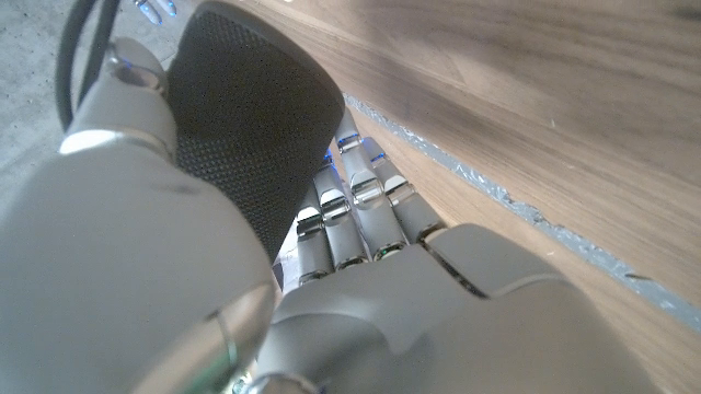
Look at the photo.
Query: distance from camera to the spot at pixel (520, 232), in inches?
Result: Approximately 8.4 in
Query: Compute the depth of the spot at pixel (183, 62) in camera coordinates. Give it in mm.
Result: Approximately 88 mm
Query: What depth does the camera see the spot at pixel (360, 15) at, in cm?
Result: Approximately 20.4 cm
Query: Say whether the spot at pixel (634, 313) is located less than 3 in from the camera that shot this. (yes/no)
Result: No
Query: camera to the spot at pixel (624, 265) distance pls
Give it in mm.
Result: Approximately 157 mm
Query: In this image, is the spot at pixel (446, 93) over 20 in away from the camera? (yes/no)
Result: No
